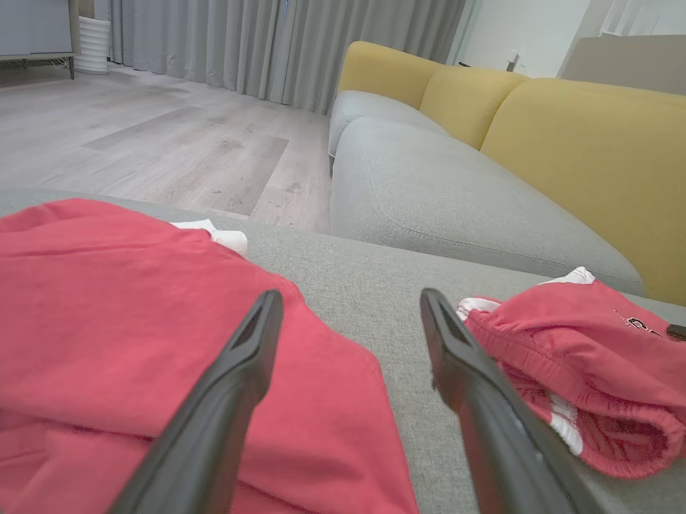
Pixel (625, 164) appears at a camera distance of 79cm.
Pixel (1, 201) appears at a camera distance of 30cm.
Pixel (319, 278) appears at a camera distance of 28cm.
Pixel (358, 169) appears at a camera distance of 84cm.
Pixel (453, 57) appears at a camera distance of 305cm.
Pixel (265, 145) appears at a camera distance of 196cm.
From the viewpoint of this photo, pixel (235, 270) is 17cm away.
